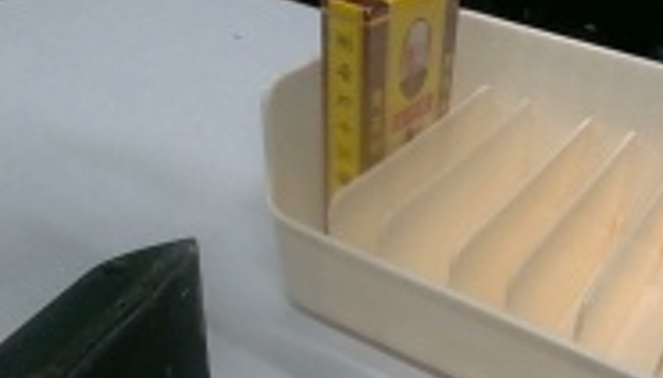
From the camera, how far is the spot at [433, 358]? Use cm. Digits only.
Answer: 28.5
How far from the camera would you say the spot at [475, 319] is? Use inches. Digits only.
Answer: 10.0
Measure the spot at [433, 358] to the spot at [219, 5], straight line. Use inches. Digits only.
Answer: 16.6
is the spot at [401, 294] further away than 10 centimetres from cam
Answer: yes
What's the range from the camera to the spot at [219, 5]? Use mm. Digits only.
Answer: 632
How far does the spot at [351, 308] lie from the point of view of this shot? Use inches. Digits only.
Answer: 11.8
